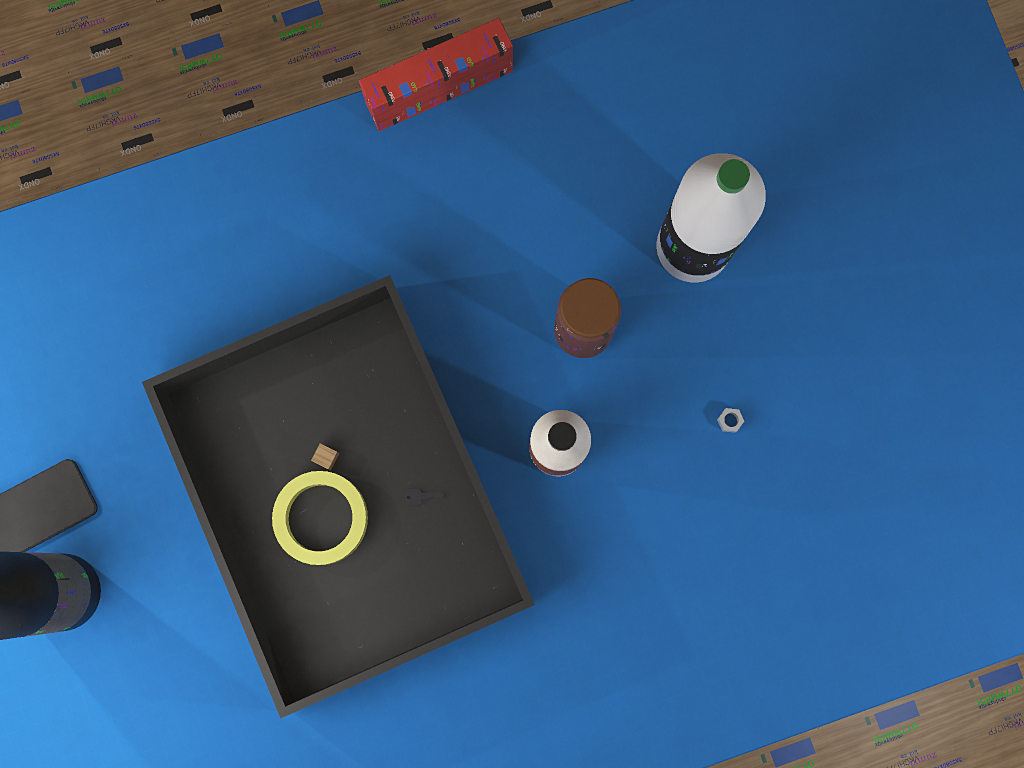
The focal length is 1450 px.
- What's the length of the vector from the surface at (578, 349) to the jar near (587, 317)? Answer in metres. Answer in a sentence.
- The real-world distance between the surface at (578, 349) and the jar near (587, 317) is approximately 0.09m.
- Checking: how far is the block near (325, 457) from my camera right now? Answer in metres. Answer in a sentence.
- The block near (325, 457) appears at a camera distance of 1.65m.
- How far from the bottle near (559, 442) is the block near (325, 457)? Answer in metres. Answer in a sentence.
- A string stretched from the block near (325, 457) to the bottle near (559, 442) would measure 0.29m.
